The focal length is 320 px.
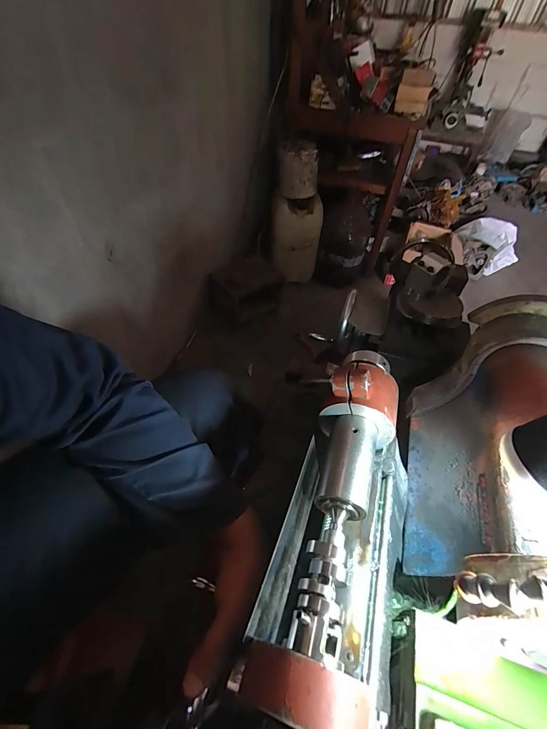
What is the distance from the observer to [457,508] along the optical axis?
0.378 meters

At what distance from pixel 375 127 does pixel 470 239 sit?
85.2 centimetres

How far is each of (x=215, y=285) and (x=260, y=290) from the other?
205 millimetres

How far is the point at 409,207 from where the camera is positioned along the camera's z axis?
197.6cm

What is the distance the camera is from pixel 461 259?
1.829m

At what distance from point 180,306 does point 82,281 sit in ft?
2.153

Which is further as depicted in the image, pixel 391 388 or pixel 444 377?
pixel 444 377

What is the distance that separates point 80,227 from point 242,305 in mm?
895

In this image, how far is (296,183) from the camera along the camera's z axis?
4.567 ft

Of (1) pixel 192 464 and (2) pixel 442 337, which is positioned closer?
(1) pixel 192 464

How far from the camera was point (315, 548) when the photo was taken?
26.5 cm

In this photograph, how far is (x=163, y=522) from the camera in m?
0.337

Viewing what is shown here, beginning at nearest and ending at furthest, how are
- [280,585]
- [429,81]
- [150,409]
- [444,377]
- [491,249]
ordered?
[280,585] < [150,409] < [444,377] < [429,81] < [491,249]

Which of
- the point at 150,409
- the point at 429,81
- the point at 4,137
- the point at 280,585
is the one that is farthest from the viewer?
the point at 429,81

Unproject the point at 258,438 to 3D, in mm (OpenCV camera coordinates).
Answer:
(-43, 217, 943)

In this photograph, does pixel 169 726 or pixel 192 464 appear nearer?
pixel 192 464

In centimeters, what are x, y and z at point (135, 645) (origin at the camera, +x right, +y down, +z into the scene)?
(-27.2, 55.2, 63.4)

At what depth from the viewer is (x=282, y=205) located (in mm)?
1449

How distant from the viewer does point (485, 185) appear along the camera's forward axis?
2.152 metres

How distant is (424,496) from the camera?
434mm

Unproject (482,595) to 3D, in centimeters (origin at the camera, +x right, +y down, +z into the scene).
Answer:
(12.1, 13.4, 18.6)

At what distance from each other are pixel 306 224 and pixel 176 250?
1.878ft

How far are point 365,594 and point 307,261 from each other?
1514 millimetres
